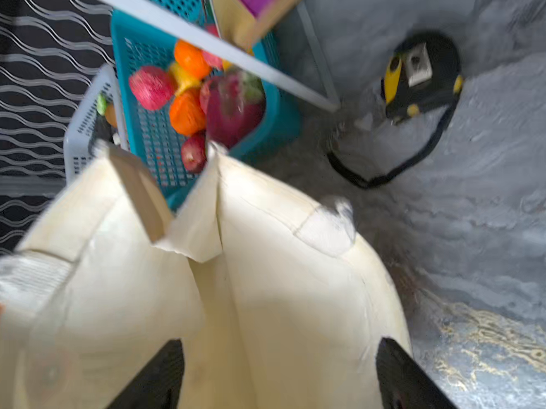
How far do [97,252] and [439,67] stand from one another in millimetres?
282

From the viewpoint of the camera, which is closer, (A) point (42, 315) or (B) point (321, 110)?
(A) point (42, 315)

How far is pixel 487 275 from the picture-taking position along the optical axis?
0.230 metres

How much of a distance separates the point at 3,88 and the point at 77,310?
1.977ft

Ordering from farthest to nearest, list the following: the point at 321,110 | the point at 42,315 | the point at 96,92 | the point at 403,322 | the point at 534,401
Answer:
1. the point at 96,92
2. the point at 321,110
3. the point at 534,401
4. the point at 42,315
5. the point at 403,322

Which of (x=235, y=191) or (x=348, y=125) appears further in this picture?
(x=348, y=125)

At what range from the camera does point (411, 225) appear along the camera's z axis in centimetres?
26.7

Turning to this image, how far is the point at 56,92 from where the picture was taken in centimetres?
57.5

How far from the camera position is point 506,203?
0.726 ft

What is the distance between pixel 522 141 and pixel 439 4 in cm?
13.8

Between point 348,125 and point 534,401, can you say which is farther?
point 348,125

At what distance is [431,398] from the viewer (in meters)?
0.067

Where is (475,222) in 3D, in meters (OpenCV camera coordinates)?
(0.175, 0.014, 0.235)

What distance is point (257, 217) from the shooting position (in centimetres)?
17.9

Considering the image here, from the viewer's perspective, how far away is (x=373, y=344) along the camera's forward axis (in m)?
0.146

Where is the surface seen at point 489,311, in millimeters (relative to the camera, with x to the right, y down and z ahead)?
(182, 84, 230)

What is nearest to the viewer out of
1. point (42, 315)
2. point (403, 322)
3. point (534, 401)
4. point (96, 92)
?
point (403, 322)

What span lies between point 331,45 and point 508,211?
0.786 feet

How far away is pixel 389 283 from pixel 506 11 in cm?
23.8

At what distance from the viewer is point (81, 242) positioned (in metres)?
0.172

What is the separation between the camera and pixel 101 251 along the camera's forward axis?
173 mm

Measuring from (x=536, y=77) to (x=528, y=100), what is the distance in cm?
1.6

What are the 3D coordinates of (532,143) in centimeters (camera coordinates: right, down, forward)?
(20.3, -4.5, 21.0)
